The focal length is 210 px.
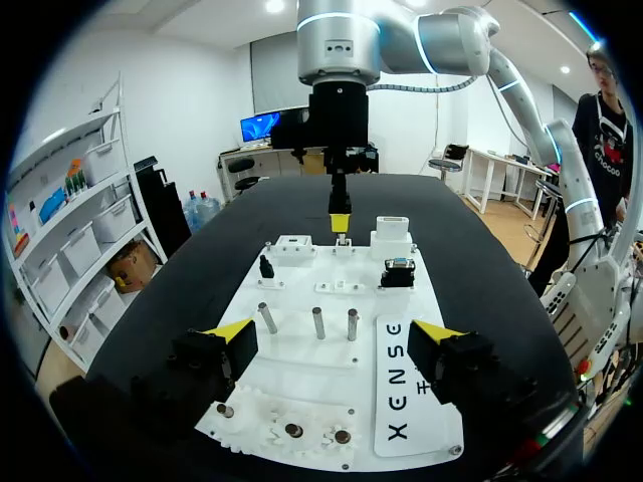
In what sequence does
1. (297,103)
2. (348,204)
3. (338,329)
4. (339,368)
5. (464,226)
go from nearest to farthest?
(339,368) → (338,329) → (348,204) → (464,226) → (297,103)

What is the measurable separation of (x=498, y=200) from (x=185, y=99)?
14.773 feet

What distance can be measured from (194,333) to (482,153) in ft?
8.98

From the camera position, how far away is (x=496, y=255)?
29.2 cm

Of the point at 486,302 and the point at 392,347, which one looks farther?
the point at 486,302

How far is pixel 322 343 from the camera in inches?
7.34

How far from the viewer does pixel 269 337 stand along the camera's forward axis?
0.634 ft

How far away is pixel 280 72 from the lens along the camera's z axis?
232.4 centimetres

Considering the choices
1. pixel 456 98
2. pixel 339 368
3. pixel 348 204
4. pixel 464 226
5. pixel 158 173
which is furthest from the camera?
pixel 456 98

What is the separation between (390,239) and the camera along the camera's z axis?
29.0 centimetres

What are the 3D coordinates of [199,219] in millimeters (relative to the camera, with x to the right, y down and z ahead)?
(-1227, -243, 1688)

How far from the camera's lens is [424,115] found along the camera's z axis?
7.498 ft

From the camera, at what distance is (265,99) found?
2584 mm

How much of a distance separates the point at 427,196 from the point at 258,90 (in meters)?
3.31

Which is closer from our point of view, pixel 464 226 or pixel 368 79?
pixel 368 79

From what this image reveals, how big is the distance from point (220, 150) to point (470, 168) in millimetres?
3234

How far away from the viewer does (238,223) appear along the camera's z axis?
459mm

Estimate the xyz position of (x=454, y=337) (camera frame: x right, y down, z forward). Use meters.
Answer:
(0.051, 0.038, 0.070)

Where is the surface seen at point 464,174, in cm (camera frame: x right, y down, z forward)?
(184.9, -98.9, 239.9)

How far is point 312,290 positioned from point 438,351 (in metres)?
0.20

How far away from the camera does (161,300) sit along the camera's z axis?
24.8cm

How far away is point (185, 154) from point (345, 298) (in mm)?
2363

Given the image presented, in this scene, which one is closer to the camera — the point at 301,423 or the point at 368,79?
the point at 301,423
